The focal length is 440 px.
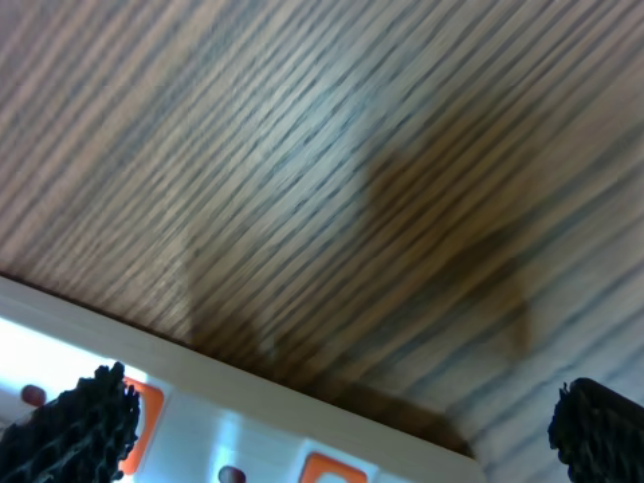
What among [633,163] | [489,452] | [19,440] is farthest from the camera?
[489,452]

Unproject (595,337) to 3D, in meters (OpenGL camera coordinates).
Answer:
(0.069, -0.024, -0.105)

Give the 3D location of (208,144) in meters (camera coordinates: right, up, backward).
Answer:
(-0.030, 0.026, -0.117)

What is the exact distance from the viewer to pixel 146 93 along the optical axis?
118 millimetres

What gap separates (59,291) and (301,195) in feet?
0.265

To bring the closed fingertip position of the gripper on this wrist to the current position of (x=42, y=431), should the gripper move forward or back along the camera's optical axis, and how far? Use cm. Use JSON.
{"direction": "back", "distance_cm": 2.3}

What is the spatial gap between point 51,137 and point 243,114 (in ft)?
0.186

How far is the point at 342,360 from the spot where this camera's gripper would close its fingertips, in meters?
0.026

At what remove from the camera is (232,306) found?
0.124 metres

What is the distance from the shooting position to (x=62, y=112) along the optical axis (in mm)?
124

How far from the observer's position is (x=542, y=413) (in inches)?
4.39

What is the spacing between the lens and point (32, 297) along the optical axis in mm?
132

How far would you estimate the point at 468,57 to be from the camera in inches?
3.91

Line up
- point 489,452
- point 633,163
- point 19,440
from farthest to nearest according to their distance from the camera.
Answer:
point 489,452 → point 633,163 → point 19,440

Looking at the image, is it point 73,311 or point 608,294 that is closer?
point 608,294

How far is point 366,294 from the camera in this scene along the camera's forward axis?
0.115 meters

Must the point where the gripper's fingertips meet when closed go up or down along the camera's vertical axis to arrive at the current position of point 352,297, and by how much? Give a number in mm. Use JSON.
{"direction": "up", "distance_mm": 20}

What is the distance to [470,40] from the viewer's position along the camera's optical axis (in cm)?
9.9

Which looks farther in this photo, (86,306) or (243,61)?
(86,306)

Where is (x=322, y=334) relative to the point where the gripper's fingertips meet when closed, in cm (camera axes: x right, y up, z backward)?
(-0.7, 0.9, -2.6)

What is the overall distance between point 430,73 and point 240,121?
0.161 ft

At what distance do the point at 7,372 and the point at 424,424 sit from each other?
0.110 m

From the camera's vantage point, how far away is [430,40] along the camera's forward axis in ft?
0.329

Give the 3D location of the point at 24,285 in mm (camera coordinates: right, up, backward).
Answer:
(-89, -13, -138)

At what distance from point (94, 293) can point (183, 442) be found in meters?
0.053
